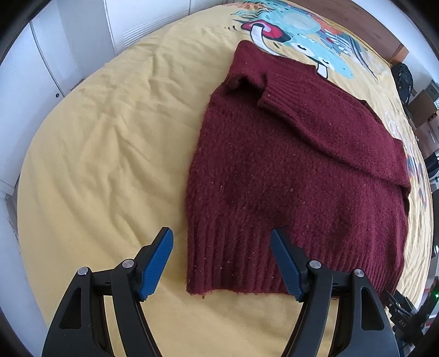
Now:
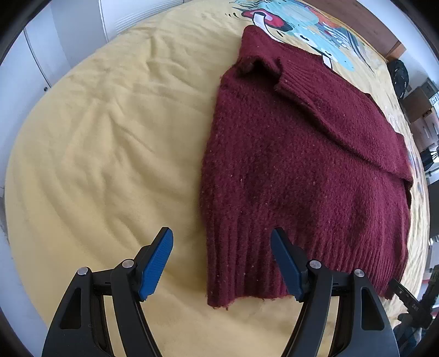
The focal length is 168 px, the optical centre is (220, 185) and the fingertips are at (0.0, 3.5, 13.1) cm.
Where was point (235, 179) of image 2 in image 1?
[215, 185]
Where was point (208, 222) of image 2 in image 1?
[189, 220]
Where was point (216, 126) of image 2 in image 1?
[200, 140]
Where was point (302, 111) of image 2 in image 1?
[285, 122]
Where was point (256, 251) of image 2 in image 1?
[232, 249]
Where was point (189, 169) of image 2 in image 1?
[178, 177]
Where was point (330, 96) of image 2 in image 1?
[316, 106]
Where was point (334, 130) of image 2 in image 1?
[316, 139]
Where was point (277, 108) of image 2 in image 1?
[260, 121]
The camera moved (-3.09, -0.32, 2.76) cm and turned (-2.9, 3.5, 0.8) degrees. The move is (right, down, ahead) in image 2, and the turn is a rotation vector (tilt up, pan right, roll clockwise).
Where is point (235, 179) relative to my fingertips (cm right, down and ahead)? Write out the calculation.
In image 1: (215, 185)
Lens distortion: small
Corrected for the turn = (215, 185) rotated by (2.9, -3.5, -0.8) degrees = (205, 177)
Disparity in x = 205 − 235 = -30 px
Pixels from centre = 205 − 220 = -15 px
Depth = (focal length × move right − pixels from centre × move ahead) ÷ disparity = (168 × (-3.09) − (-15) × 2.76) ÷ (-30) = (-519.12 − (-41.4)) ÷ (-30) = -477.72 ÷ (-30) = 15.9 cm
Right of the camera = (x − centre x) × depth ÷ focal length = (235 − 220) × 15.9 ÷ 168 = 1.4 cm
Down from the camera = (y − centre y) × depth ÷ focal length = (179 − 185) × 15.9 ÷ 168 = -0.6 cm
Offset = (right, down, depth) − fingertips = (1.4, -0.6, 15.9) − (0.0, 3.5, 13.1) = (1.4, -4.1, 2.8) cm
Would the fingertips close on that exact spot? no
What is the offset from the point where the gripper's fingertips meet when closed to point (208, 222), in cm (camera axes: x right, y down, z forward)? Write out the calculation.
In image 1: (189, 220)
Lens distortion: small
Corrected for the turn = (189, 220) rotated by (2.9, -3.5, -0.8) degrees = (179, 212)
Disparity in x = 179 − 208 = -29 px
Pixels from centre = 179 − 220 = -41 px
Depth = (focal length × move right − pixels from centre × move ahead) ÷ disparity = (168 × (-3.09) − (-41) × 2.76) ÷ (-29) = (-519.12 − (-113.16)) ÷ (-29) = -405.96 ÷ (-29) = 14.0 cm
Right of the camera = (x − centre x) × depth ÷ focal length = (208 − 220) × 14.0 ÷ 168 = -1.0 cm
Down from the camera = (y − centre y) × depth ÷ focal length = (222 − 185) × 14.0 ÷ 168 = 3.1 cm
Offset = (right, down, depth) − fingertips = (-1.0, 3.1, 14.0) − (0.0, 3.5, 13.1) = (-1.0, -0.4, 0.9) cm
Would the fingertips close on that exact spot? maybe
